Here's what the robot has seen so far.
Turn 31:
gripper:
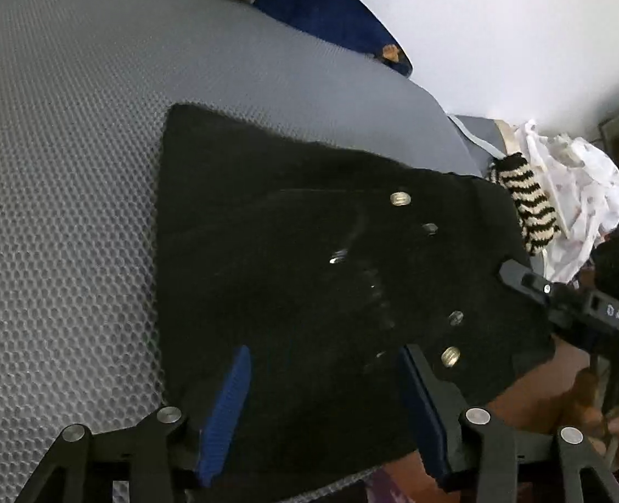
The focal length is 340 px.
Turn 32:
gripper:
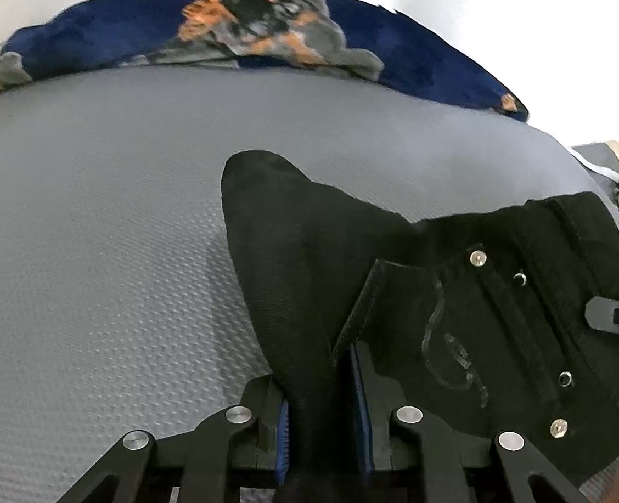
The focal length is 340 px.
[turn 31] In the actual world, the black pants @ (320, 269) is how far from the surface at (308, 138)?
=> about 16.7 cm
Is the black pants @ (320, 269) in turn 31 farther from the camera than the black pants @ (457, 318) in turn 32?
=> yes
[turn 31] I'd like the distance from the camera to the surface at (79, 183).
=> about 16.6 cm
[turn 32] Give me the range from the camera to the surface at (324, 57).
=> about 41.2 cm
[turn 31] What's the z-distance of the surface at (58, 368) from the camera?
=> about 11.9 cm
